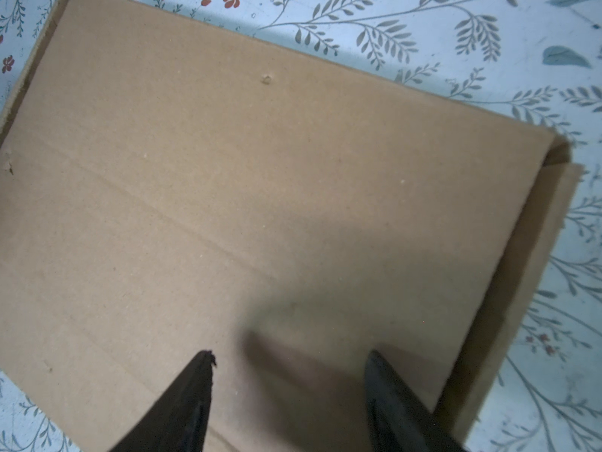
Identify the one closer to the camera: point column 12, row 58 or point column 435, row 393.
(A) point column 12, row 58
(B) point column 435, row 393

(B)

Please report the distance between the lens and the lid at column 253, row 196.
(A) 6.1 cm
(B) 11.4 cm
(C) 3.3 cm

(B)

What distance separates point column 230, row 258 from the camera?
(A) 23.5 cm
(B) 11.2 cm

(B)

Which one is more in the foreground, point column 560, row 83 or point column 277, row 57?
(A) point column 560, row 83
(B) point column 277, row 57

(B)

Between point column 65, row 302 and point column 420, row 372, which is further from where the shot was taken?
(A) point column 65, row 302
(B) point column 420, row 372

(A)

